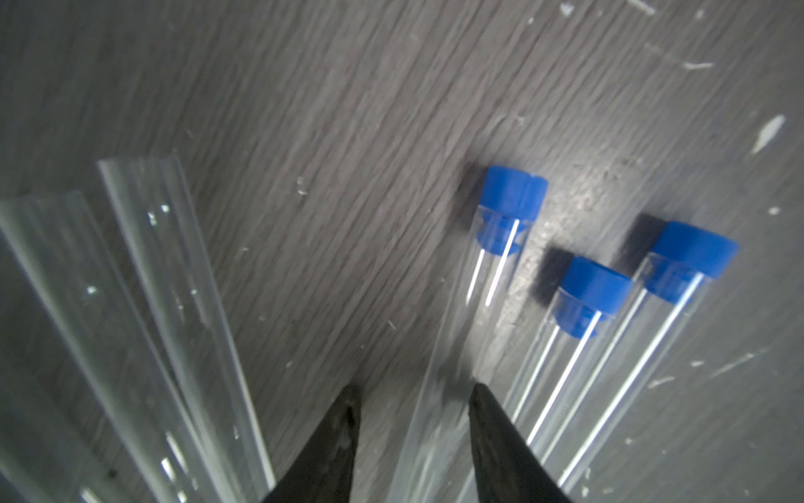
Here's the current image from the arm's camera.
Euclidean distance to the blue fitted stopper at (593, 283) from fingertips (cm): 6.8
